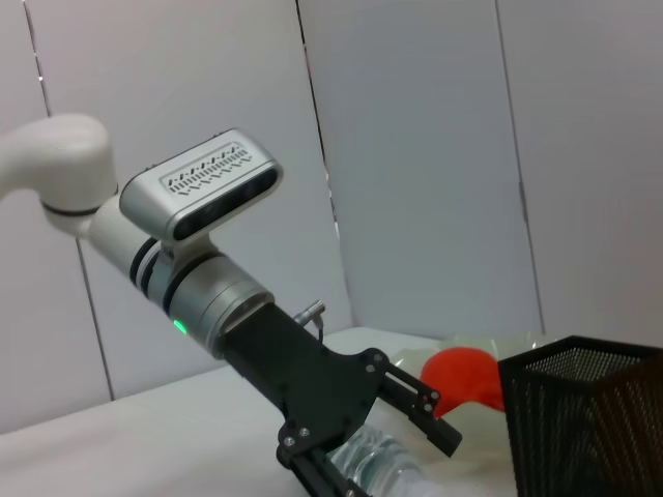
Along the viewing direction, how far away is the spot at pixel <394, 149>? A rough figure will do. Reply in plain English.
The spot at pixel <394, 149> appears at a camera distance of 90 cm.
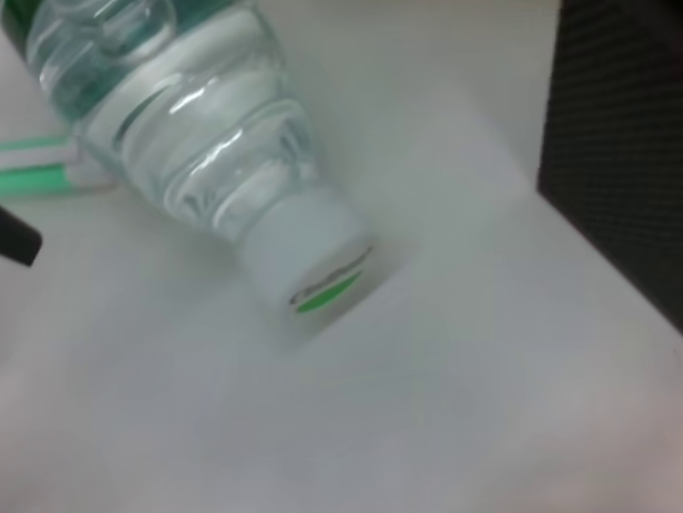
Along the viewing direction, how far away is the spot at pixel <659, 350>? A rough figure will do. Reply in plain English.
The spot at pixel <659, 350> appears at a camera distance of 22 cm.
